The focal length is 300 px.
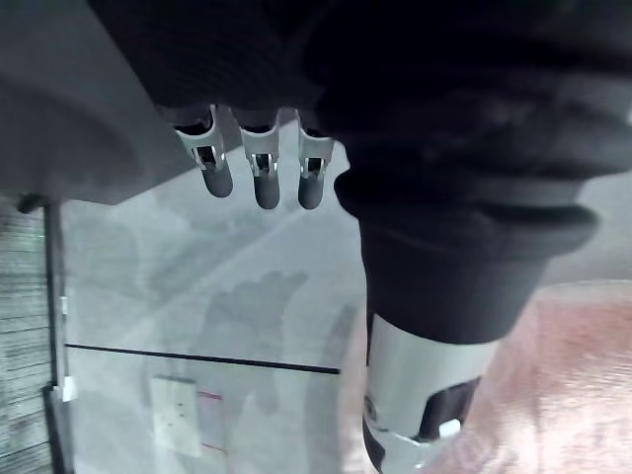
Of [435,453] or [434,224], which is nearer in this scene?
[434,224]

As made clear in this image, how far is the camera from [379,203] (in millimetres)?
57

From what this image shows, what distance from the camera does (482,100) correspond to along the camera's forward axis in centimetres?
4.4

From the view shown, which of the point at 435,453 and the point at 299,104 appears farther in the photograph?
the point at 435,453

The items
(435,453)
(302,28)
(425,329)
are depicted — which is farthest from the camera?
(435,453)

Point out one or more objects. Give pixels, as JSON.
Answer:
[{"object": "towel", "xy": [583, 374]}]

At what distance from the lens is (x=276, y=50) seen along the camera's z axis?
0.158ft

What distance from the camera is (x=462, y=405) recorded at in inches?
3.13

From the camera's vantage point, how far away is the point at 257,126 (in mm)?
130

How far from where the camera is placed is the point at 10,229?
1.714 feet

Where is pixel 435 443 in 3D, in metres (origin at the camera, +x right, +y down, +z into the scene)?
(0.032, 0.056, 0.084)

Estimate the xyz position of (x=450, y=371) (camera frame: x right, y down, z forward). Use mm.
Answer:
(30, 30, 70)

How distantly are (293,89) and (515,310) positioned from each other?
0.07m

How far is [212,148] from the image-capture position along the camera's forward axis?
14.6 centimetres

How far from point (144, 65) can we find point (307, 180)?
0.11 m

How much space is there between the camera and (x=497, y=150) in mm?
45

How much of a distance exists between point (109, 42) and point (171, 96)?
0.16 m
